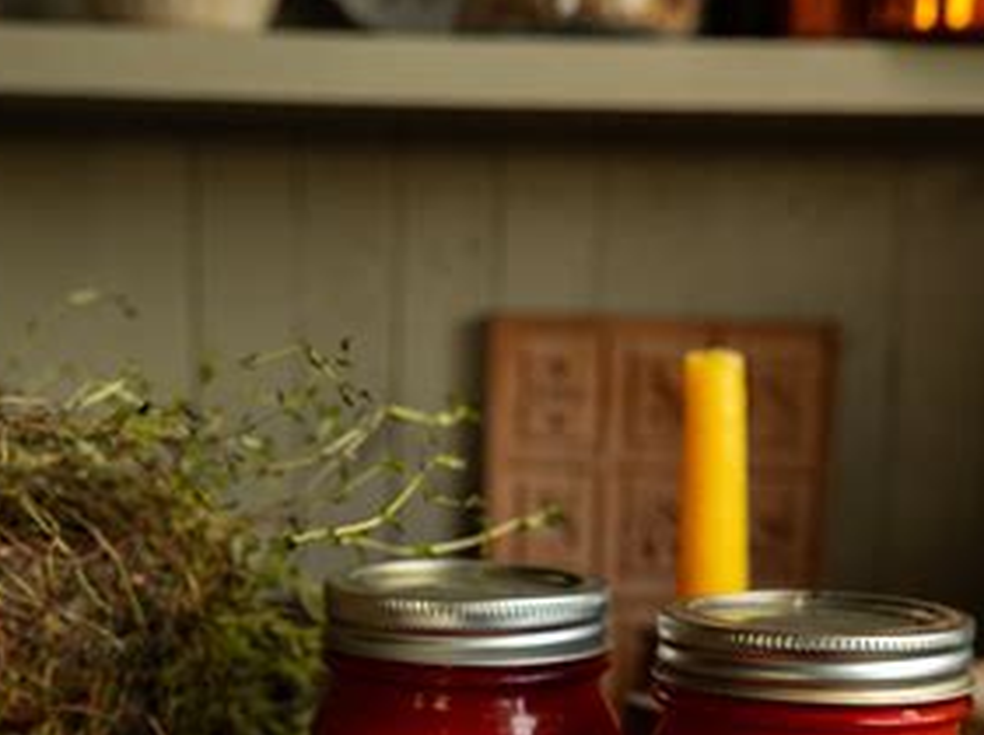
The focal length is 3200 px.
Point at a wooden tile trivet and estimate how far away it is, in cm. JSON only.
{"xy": [632, 439], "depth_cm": 107.6}
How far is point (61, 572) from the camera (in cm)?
76.6
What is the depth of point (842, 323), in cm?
107.4
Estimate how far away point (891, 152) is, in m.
1.062
